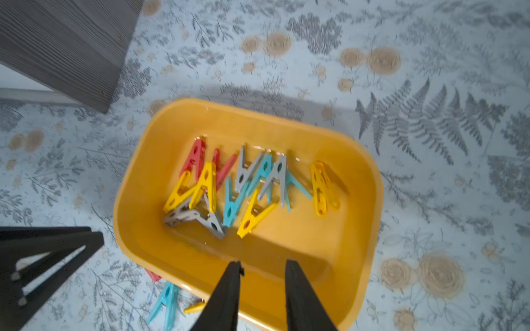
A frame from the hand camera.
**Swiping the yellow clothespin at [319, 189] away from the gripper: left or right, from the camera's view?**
Right

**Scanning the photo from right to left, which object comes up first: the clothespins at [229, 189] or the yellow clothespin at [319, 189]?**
The yellow clothespin

